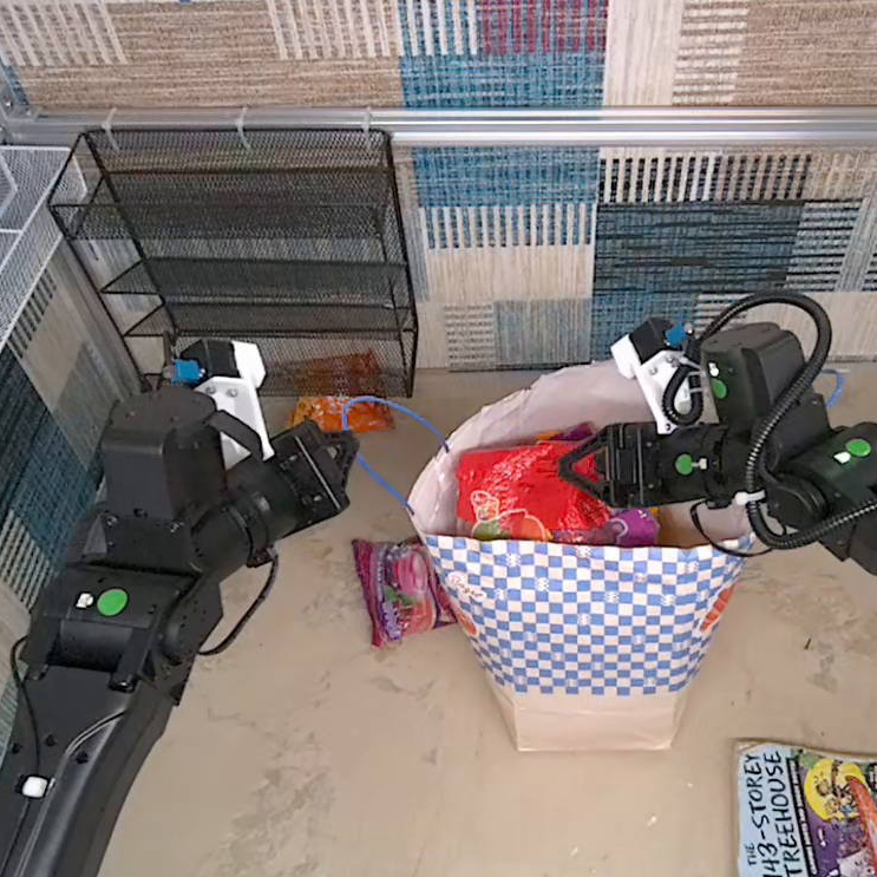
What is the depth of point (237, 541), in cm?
56.6
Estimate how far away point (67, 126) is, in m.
0.944
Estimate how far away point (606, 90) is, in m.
0.973
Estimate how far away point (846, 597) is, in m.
1.019
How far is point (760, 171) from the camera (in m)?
1.060
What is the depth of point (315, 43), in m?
0.913
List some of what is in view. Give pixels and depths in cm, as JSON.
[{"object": "treehouse children's book", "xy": [813, 820], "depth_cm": 83.1}, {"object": "black wire shelf rack", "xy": [292, 243], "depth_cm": 111.7}]
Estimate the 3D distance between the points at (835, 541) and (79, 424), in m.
0.954
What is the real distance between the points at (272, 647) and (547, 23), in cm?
71.5
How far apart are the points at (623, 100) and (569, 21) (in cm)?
10.8
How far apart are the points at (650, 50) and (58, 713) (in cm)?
82.3
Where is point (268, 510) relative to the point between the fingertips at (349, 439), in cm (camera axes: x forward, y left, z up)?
-12.0, 3.0, -5.0
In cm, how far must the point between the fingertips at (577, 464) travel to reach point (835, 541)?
26.0
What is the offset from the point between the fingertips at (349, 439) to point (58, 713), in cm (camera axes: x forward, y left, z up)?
-26.6, 9.1, -14.2
